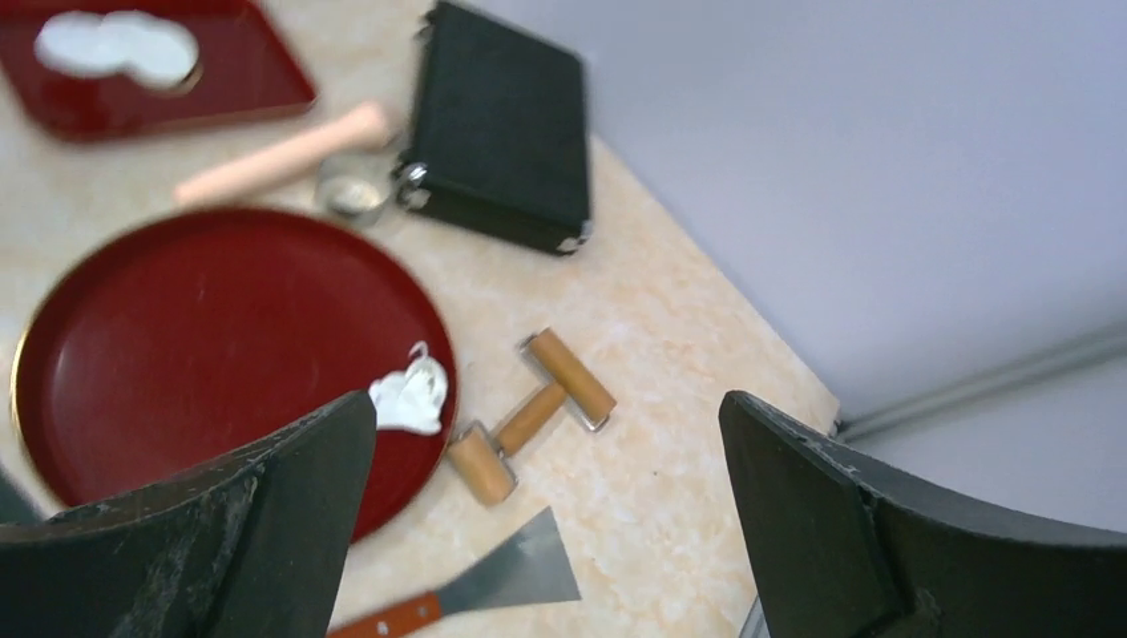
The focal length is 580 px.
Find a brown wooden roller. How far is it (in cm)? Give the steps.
Location: (553, 355)
Endpoints: (535, 335), (608, 417)
Size in pixels = sqrt((608 - 535)^2 + (417 - 335)^2) = 110 px
Physical size ≈ 10.9 cm
Depth = focal length * physical size / size in pixels = 580 * 10.9 / 110 = 57.5 cm
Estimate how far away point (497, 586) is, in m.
0.475
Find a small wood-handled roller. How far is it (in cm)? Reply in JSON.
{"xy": [479, 452], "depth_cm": 48.2}
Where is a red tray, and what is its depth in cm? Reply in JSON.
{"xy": [251, 85], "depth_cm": 58.0}
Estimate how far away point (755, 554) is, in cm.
12.4
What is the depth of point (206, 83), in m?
0.557
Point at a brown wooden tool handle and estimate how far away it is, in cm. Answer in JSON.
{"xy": [522, 425], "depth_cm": 52.1}
